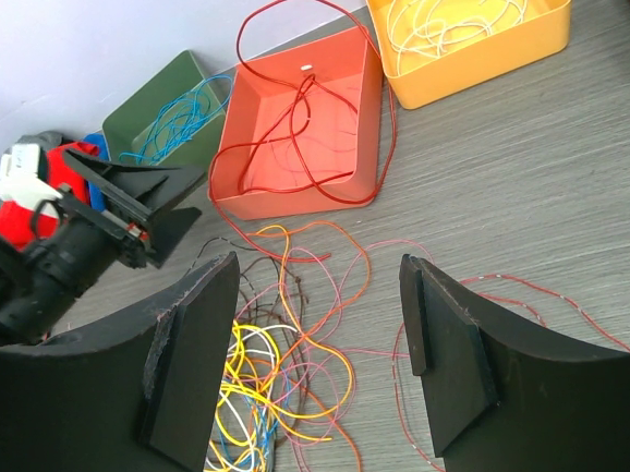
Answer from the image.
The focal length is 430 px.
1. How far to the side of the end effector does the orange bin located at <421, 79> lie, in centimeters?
Right by 9.7 centimeters.
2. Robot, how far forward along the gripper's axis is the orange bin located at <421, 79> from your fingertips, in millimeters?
Approximately 308 millimeters.
